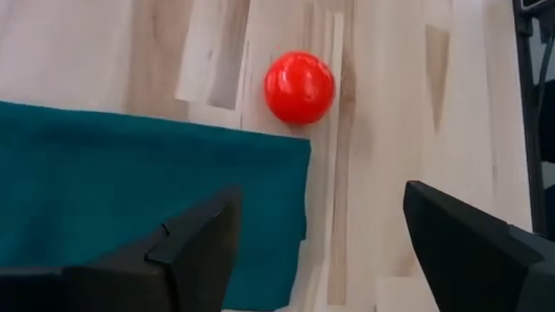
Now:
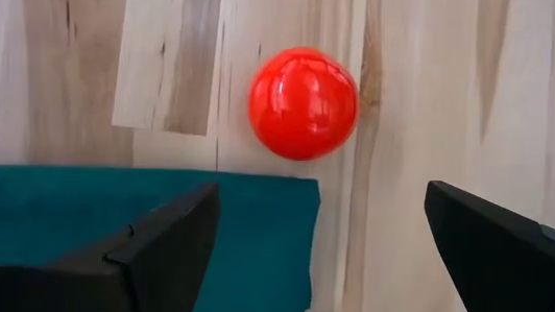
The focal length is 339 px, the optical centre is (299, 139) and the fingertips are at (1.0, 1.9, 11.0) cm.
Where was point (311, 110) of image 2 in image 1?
[305, 89]
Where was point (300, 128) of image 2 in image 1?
[297, 99]
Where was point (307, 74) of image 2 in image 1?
[302, 65]
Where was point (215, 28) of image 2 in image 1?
[242, 44]
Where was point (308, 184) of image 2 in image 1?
[303, 142]
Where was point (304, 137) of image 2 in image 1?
[299, 105]
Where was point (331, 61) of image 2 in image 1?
[319, 60]
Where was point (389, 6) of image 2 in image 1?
[359, 37]
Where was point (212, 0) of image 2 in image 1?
[241, 27]
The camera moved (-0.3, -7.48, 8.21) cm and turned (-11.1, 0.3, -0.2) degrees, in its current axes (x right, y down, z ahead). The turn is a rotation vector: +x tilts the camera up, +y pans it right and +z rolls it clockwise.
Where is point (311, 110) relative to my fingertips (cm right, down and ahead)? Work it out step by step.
Same point in image 1: (305, 89)
Lens distortion: small
With the camera's turn undone = (305, 89) rotated by (11.1, -0.3, 0.2) degrees = (304, 19)
Parallax in y = 19 - 110 = -91 px
Pixels from centre = 19 - 139 = -120 px
Depth = (focal length · move down - pixels from centre · move ahead) / parallax = (339 · (-7.48) - (-120) · 8.21) / (-91) = (-2535.72 - (-985.2)) / (-91) = -1550.52 / (-91) = 17.0 cm
Right of the camera = (x - centre x) · depth / focal length = (311 - 299) · 17.0 / 339 = 0.6 cm
Down from the camera = (y - centre y) · depth / focal length = (110 - 139) · 17.0 / 339 = -1.5 cm
From the fingertips = (right, down, depth) - fingertips = (0.6, -1.5, 17.0) - (1.0, 1.9, 11.0) = (-0.4, -3.4, 6.0) cm
Between the fingers? no
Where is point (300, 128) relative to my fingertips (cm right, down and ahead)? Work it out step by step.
Same point in image 1: (297, 99)
Lens distortion: small
With the camera's turn undone = (297, 99) rotated by (11.1, -0.3, 0.2) degrees = (295, 30)
Parallax in y = 30 - 128 = -98 px
Pixels from centre = 30 - 139 = -109 px
Depth = (focal length · move down - pixels from centre · move ahead) / parallax = (339 · (-7.48) - (-109) · 8.21) / (-98) = (-2535.72 - (-894.89)) / (-98) = -1640.83 / (-98) = 16.7 cm
Right of the camera = (x - centre x) · depth / focal length = (300 - 299) · 16.7 / 339 = 0.0 cm
Down from the camera = (y - centre y) · depth / focal length = (128 - 139) · 16.7 / 339 = -0.5 cm
From the fingertips = (right, down, depth) - fingertips = (0.0, -0.5, 16.7) - (1.0, 1.9, 11.0) = (-1.0, -2.4, 5.7) cm
Between the fingers? no
